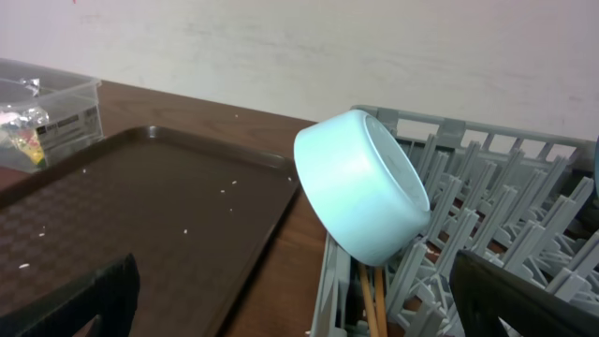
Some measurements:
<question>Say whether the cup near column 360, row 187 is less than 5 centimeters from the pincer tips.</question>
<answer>no</answer>
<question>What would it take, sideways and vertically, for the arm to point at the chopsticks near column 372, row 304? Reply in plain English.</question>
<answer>The move is 6.1 centimeters to the right and 13.3 centimeters down.</answer>
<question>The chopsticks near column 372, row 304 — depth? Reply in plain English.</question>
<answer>The chopsticks near column 372, row 304 sits about 24.6 centimeters away.</answer>
